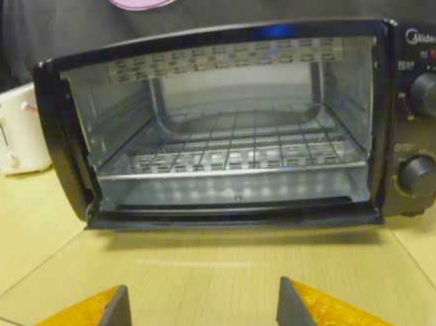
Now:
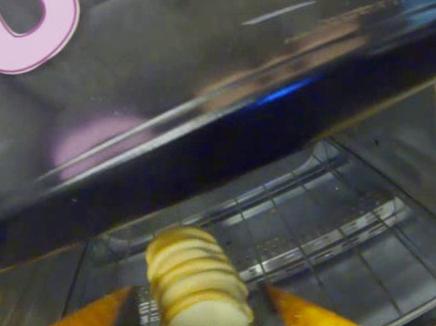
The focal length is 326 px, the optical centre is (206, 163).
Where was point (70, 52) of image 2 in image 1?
[175, 7]
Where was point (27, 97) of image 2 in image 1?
[126, 29]
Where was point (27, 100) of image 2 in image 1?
[125, 31]
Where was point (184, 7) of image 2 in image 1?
[271, 3]
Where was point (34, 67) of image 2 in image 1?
[143, 8]
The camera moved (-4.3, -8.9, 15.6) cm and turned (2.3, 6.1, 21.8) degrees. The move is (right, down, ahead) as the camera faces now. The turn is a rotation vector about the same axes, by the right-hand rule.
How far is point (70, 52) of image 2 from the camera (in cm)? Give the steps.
Match in image 1: (175, 7)
Lens distortion: too large to triangulate
Estimated depth ~ 53.9 cm
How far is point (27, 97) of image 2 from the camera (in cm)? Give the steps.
Match in image 1: (126, 29)
Lens distortion: too large to triangulate
Estimated depth ~ 58.5 cm
